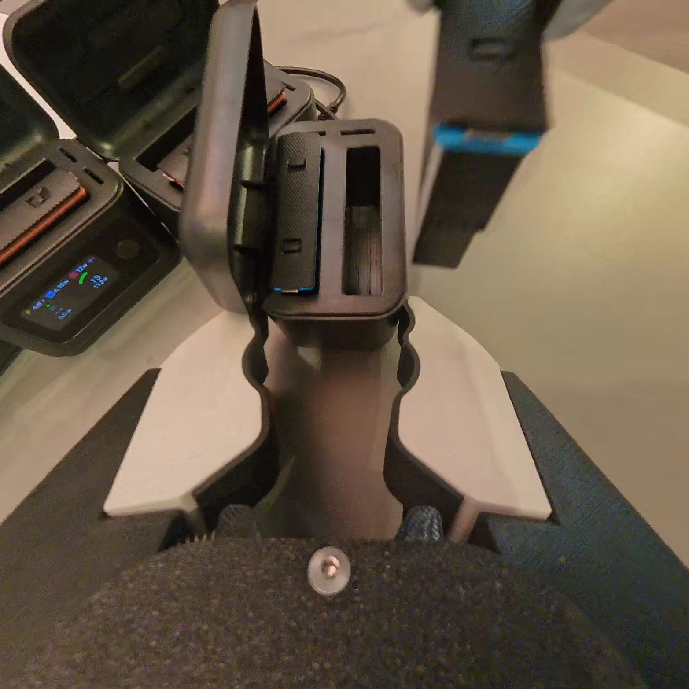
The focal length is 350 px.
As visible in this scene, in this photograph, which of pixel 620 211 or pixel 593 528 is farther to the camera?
pixel 620 211

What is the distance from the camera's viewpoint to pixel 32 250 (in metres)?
0.119

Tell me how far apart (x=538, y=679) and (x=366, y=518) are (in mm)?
97

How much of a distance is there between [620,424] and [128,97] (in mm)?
228

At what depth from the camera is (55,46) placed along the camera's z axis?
0.104 metres

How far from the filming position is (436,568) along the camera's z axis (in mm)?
52

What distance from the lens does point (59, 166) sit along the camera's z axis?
0.426 feet

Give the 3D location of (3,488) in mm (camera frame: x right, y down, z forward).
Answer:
(-140, 58, 144)

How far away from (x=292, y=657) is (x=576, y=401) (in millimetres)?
141

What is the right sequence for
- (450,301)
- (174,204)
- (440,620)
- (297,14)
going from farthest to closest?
1. (297,14)
2. (450,301)
3. (174,204)
4. (440,620)

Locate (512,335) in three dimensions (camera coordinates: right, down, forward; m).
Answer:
(0.071, -0.005, 0.153)

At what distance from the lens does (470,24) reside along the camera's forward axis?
0.047 meters

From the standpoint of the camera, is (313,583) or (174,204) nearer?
(313,583)

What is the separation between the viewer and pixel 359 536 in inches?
5.27

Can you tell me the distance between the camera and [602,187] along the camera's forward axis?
0.564ft

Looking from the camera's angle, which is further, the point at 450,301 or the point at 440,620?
the point at 450,301

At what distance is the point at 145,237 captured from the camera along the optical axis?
14.3 centimetres

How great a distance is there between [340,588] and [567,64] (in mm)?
274

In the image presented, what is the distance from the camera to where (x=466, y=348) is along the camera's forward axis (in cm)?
10.1

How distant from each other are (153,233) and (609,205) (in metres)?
0.209

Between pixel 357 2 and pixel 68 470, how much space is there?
0.304 meters

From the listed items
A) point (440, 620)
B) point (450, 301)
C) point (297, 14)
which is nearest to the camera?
point (440, 620)

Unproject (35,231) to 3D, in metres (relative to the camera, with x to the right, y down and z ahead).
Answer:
(-0.107, -0.039, 0.118)
